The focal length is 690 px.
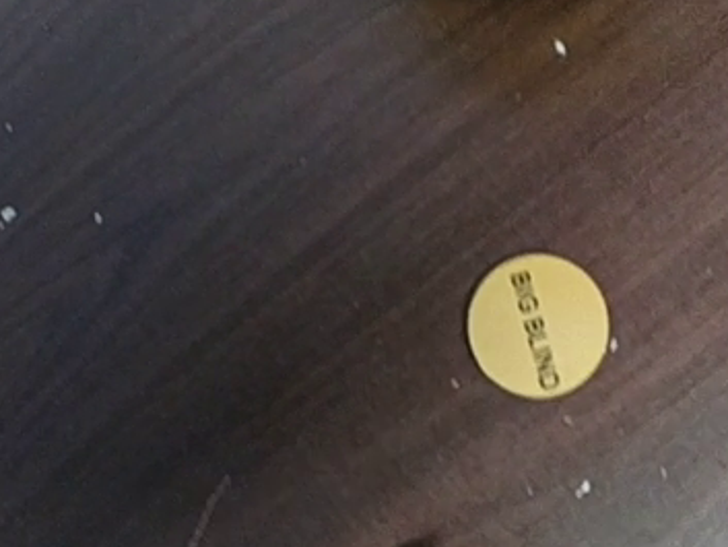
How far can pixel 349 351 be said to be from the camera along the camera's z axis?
242 millimetres

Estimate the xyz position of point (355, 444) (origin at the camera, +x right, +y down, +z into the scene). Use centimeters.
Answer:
(-0.3, 5.9, 23.4)

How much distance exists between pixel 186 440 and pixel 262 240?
0.265 feet

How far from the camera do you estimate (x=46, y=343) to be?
275 millimetres

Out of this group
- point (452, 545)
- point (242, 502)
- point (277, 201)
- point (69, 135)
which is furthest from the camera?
point (69, 135)

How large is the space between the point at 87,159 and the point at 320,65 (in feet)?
0.368

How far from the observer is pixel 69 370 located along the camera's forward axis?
26.9 centimetres

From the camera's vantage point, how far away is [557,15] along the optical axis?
0.253m

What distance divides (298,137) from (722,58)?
168 millimetres

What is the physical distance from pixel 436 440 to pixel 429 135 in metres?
0.110

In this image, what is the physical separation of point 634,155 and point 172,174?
0.592ft

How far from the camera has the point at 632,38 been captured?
24.4cm

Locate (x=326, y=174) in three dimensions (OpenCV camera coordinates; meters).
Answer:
(-0.014, -0.037, 0.260)

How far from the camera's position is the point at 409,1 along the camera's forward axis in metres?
0.270

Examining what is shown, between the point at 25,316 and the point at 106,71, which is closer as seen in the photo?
the point at 25,316

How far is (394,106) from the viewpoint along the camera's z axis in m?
0.260

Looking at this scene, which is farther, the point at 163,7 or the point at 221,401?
the point at 163,7

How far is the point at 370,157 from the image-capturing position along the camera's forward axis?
0.258 m

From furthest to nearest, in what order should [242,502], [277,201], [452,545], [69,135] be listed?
[69,135] → [277,201] → [242,502] → [452,545]

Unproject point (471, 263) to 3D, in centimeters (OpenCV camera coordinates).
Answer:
(3.7, -0.4, 23.9)

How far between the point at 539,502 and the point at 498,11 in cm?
18.4

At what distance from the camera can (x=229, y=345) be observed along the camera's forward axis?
25.4 cm
